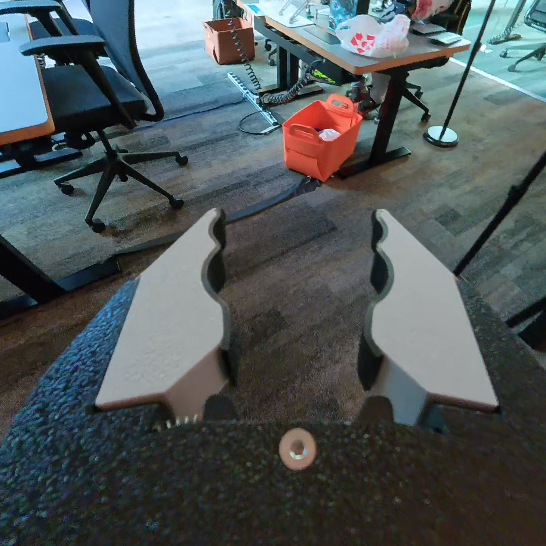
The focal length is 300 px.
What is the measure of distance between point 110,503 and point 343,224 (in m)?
1.600

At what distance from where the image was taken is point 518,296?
1.286 metres

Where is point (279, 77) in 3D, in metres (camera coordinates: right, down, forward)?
(0.061, -1.645, 2.353)

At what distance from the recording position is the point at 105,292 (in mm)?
1393

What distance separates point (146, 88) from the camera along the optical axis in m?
1.233

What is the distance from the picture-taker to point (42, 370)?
1.224 m

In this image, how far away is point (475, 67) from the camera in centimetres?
265.9

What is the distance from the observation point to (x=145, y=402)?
66 mm

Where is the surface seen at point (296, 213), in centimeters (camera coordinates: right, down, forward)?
(13.6, -34.2, 161.8)

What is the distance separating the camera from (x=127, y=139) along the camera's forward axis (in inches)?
80.34

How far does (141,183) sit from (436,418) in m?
1.970

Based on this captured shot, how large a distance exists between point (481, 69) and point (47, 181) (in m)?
3.784

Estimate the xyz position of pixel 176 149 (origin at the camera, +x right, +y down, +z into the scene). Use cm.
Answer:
(-62.1, -82.8, 196.5)

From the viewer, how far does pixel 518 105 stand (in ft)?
7.327

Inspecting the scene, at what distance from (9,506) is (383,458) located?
0.194 ft

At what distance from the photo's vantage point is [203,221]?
4.77 inches

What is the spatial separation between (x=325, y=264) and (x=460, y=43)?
131.2 cm

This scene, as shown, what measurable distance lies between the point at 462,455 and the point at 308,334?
1218mm
